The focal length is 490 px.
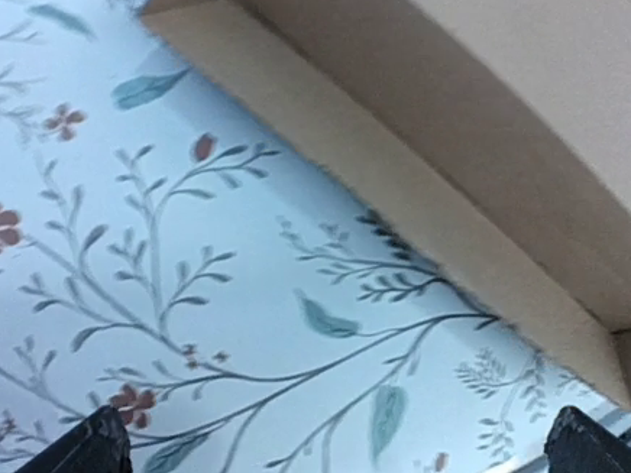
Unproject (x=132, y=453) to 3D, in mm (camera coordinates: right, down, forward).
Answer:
(-63, 75, 151)

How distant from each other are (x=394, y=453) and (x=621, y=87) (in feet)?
0.58

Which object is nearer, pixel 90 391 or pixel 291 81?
pixel 90 391

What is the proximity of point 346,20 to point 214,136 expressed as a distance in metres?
0.07

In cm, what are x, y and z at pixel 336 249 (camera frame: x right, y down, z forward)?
(0.8, 0.5, 18.9)

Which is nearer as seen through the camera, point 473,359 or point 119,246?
point 119,246

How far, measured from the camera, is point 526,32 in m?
0.16

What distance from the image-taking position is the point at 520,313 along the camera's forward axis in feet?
0.60

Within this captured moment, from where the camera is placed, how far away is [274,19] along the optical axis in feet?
0.60

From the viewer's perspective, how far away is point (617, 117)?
0.552ft

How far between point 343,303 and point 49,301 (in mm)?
107

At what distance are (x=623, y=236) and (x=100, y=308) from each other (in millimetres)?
197

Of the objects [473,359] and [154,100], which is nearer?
[154,100]

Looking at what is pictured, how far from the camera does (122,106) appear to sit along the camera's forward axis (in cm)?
17.2

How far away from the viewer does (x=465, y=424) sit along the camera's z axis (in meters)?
0.19

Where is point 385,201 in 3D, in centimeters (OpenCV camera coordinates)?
(2.4, -1.2, 17.0)

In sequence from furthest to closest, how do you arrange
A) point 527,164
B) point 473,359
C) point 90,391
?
point 473,359
point 527,164
point 90,391

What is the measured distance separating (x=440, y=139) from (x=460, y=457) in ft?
0.43

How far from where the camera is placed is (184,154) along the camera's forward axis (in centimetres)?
17.6

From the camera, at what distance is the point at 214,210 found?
17.7cm

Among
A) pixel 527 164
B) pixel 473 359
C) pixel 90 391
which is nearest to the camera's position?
pixel 90 391

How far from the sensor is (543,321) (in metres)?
0.19
